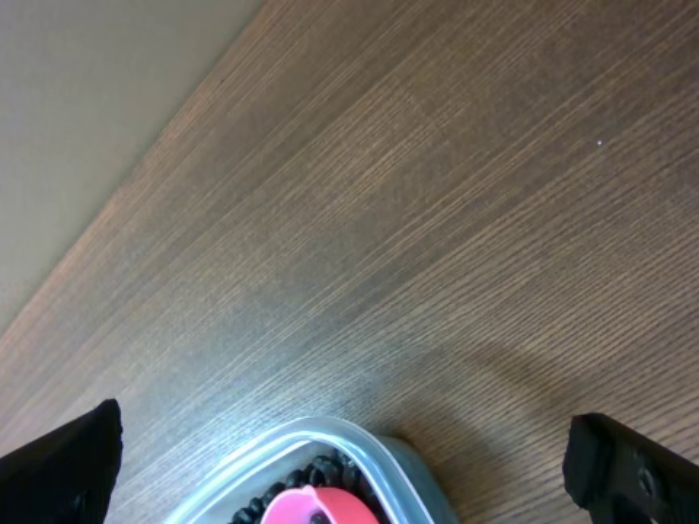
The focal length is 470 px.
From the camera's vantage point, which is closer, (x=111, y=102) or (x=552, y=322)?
(x=552, y=322)

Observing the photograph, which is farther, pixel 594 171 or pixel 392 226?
pixel 392 226

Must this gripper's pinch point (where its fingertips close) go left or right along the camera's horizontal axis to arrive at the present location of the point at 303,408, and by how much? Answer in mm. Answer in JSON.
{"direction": "left", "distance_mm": 28}

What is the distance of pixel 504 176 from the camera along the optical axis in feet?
0.803

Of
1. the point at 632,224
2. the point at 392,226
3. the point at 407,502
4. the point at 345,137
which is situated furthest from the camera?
the point at 345,137

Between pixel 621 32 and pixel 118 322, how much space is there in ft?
1.338

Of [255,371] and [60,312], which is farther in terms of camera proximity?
[60,312]

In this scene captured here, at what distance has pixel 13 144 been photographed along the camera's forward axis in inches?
14.02

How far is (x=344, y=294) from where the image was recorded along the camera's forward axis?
0.942 ft

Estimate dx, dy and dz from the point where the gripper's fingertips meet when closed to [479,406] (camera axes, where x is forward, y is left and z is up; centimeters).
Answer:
(14.1, -6.5, -3.8)

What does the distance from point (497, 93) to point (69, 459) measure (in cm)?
24.9

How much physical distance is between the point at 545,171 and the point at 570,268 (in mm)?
50

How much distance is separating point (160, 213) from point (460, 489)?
307mm

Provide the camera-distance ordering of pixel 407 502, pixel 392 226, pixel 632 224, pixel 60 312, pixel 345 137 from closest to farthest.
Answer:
pixel 407 502 < pixel 632 224 < pixel 392 226 < pixel 345 137 < pixel 60 312

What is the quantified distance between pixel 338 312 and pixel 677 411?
0.174 metres

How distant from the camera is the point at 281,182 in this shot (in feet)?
1.071

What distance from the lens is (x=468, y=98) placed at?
26.2 cm

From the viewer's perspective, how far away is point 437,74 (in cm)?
27.4

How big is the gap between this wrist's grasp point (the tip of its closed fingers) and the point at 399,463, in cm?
10.8

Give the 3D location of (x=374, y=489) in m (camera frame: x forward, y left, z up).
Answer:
(0.180, -0.010, -0.087)

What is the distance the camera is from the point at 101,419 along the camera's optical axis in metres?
0.087

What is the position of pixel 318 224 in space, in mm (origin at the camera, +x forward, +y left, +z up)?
(305, 20, 24)

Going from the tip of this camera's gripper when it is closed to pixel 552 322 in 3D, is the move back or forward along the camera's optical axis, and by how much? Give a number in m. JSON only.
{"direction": "forward", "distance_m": 0.129}

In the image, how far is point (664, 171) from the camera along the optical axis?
8.16 inches

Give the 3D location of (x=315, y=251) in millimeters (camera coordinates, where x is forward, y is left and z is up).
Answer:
(303, 22, 7)

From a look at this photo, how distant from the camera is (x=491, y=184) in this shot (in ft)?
0.814

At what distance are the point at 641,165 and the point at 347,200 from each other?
15.8 cm
